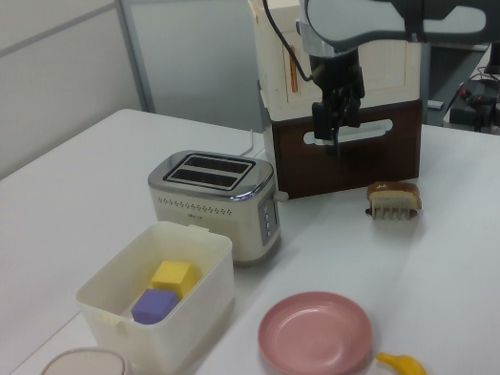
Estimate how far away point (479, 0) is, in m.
0.609
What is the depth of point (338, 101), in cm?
89.9
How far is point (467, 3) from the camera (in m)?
0.615
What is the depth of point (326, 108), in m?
0.865
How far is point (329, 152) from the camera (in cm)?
93.0
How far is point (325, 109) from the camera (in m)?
0.865
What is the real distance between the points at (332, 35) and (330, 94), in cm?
18.5
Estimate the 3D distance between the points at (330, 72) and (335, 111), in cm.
7.0
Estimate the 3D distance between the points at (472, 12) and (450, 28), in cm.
2.9
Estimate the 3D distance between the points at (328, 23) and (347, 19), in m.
0.025
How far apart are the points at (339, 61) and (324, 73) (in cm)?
2.9
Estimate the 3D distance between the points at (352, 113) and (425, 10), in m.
0.358
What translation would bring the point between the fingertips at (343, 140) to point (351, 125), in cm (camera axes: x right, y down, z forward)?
1.6, -2.8, 2.9
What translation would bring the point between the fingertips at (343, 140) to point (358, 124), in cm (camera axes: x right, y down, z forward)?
2.7, -2.9, 2.1
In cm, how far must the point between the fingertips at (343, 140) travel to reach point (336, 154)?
5.0
